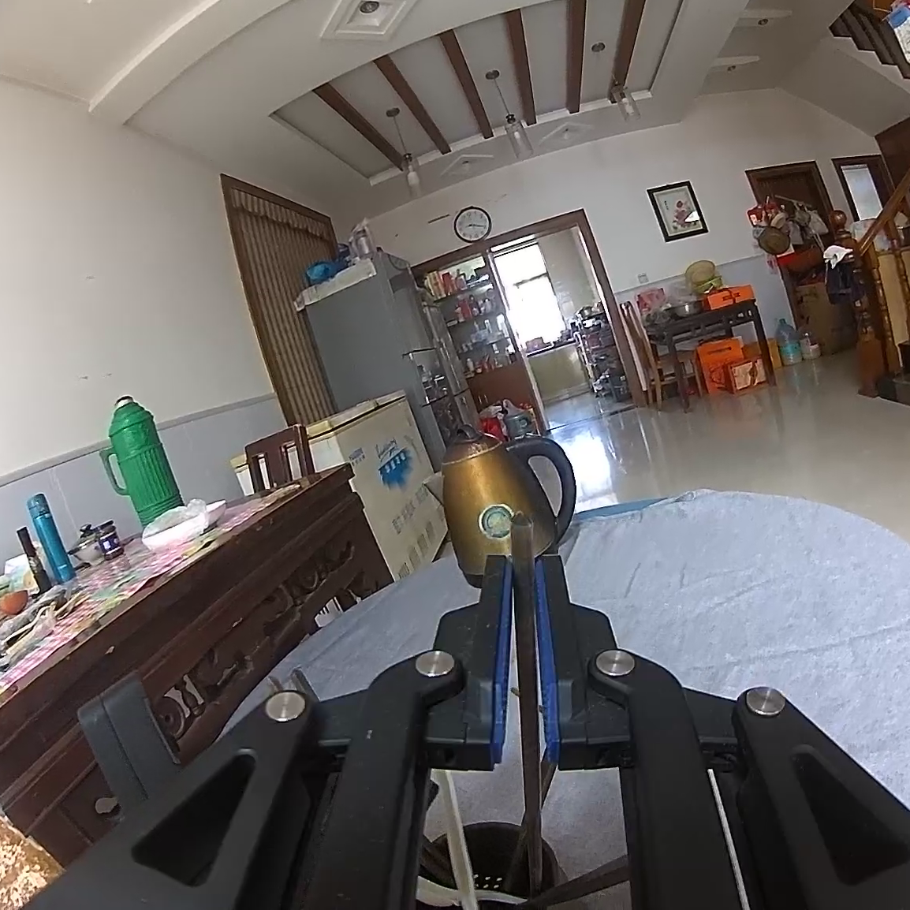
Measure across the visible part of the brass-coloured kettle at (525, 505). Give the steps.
True size ~ 19.8 cm
Edges: (444, 505), (574, 505)
Size in pixels = 574 - 444 = 130 px
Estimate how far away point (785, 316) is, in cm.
420.0
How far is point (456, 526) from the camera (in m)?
0.698
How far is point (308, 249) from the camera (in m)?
3.191
